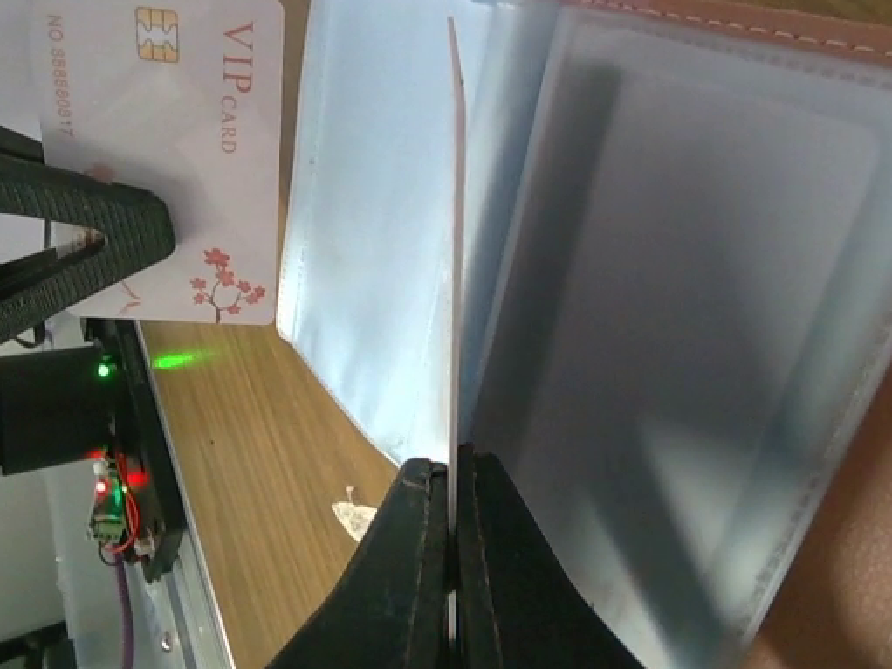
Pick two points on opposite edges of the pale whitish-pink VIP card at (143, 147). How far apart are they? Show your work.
True span ≈ 5.4 cm
Opposite edges: (45, 145), (279, 151)
Span in pixels = √((279 - 45)² + (151 - 145)²) = 234 px
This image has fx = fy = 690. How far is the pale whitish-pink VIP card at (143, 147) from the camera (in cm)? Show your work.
Distance = focal length × true span / span in pixels = 690 × 5.4 / 234 = 15.9 cm
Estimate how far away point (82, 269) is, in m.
0.16
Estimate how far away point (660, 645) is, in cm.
9.0
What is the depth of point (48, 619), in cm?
124.3
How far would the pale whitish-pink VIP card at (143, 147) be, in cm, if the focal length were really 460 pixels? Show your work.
Distance = focal length × true span / span in pixels = 460 × 5.4 / 234 = 10.6 cm
